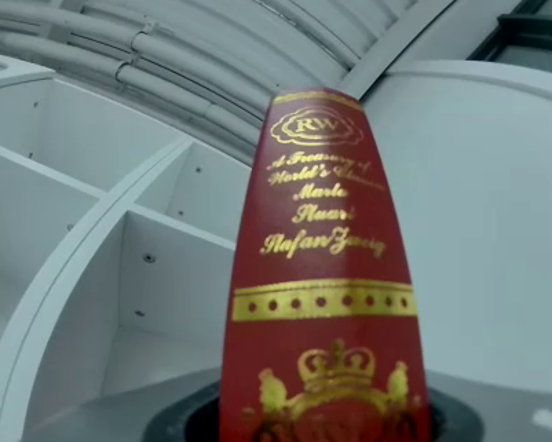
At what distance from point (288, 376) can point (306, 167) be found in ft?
0.250

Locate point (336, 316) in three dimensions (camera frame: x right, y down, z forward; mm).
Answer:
(17, 28, 54)

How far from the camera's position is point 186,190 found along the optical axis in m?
0.508

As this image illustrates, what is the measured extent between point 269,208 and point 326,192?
2.3 centimetres

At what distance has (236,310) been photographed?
6.6cm

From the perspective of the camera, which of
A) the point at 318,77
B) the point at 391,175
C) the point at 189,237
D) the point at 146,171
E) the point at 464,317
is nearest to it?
the point at 189,237

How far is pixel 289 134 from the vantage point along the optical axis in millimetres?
101

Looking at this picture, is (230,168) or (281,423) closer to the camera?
(281,423)

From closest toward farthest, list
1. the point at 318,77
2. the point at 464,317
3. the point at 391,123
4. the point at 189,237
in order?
the point at 189,237 → the point at 464,317 → the point at 391,123 → the point at 318,77

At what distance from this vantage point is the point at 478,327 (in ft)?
0.891

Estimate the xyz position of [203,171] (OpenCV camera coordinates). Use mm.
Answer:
(-171, -118, 490)

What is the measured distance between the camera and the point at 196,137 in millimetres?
1046

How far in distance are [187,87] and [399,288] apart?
1185mm

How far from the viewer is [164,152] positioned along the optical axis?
13.41 inches

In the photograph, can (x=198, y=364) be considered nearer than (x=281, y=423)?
No

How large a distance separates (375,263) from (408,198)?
2.227 ft

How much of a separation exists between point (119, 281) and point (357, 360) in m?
0.306

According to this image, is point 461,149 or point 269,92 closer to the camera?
point 461,149

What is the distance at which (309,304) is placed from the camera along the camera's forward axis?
5.8 centimetres

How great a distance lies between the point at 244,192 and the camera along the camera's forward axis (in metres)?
0.530

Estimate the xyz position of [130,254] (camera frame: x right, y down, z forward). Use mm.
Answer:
(-175, 33, 227)

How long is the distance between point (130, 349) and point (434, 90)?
1.262 m

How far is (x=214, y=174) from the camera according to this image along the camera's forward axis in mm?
497
